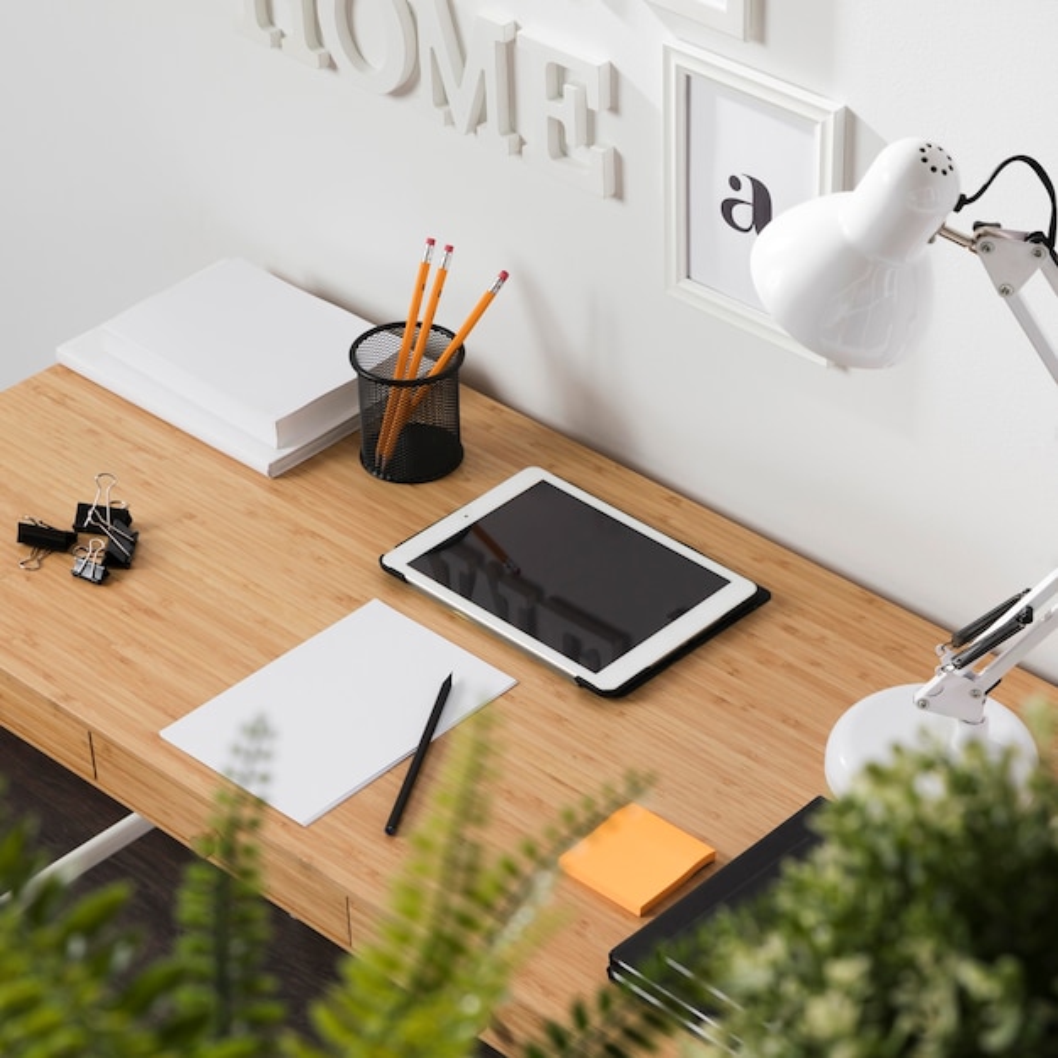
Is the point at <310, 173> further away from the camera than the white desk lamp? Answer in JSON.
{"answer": true}
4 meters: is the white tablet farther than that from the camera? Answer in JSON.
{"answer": false}
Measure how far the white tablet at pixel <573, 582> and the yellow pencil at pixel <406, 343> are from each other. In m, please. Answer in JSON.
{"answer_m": 0.22}
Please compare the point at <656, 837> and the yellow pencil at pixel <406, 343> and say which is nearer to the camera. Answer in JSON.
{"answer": "point at <656, 837>"}
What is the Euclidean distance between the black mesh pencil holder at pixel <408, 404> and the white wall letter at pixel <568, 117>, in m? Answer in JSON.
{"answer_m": 0.23}
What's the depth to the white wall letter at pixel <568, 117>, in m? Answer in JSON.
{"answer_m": 1.97}
